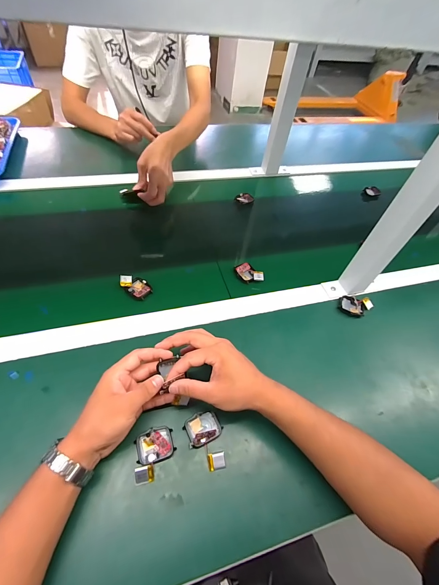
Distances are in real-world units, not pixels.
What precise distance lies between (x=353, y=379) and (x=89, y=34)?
41.68 inches

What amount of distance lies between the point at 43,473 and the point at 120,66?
39.15 inches

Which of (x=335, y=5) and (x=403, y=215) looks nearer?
(x=335, y=5)

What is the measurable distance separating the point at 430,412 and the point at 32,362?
594 mm

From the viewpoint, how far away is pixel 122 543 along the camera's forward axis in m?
0.298

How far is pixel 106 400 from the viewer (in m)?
0.313

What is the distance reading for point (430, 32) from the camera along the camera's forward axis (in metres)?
0.251

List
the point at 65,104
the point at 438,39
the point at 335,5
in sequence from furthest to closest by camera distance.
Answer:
the point at 65,104, the point at 438,39, the point at 335,5

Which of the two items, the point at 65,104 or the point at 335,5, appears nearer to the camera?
the point at 335,5

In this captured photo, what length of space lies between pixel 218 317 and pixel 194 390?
16.9 cm

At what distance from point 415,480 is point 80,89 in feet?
3.695

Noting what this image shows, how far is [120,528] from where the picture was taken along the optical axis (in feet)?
0.997

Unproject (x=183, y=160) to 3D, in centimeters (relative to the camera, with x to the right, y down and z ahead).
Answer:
(-11.4, -41.5, 86.7)

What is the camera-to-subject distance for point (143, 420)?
372mm

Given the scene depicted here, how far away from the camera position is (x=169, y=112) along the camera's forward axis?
0.889 metres

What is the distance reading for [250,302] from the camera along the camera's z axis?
50.5 cm

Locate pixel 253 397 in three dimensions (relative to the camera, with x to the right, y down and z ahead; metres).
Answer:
(0.041, 0.124, 0.328)

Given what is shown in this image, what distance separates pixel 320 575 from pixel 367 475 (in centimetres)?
29.7

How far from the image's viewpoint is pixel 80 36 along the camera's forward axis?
2.459ft

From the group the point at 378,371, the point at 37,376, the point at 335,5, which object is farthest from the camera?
the point at 378,371

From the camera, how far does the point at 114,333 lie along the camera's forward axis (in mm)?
455

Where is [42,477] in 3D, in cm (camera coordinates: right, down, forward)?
(-17.8, 18.6, 27.8)

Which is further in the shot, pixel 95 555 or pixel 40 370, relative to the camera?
pixel 40 370
